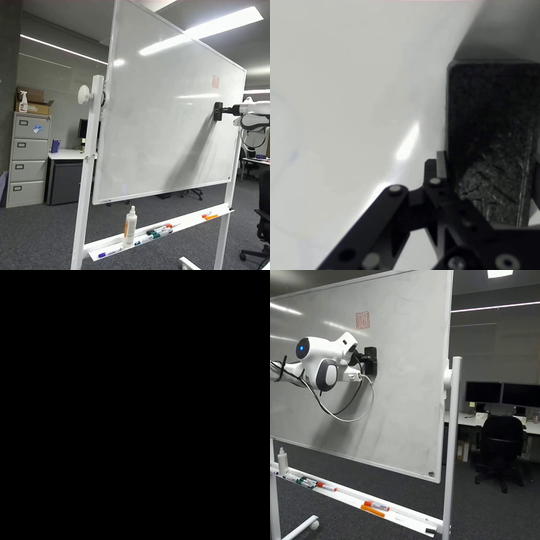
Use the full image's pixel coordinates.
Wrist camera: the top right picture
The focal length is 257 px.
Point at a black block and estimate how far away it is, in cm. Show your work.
Position in the image: (495, 124)
Edge pixels: (446, 134), (537, 145)
Apparent span = sqrt((537 - 446)^2 + (145 - 134)^2) = 92 px
True span ≈ 5.1 cm
Depth = focal length * true span / apparent span = 257 * 5.1 / 92 = 14.2 cm
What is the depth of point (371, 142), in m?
0.18
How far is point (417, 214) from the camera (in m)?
0.12
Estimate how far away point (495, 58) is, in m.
0.16
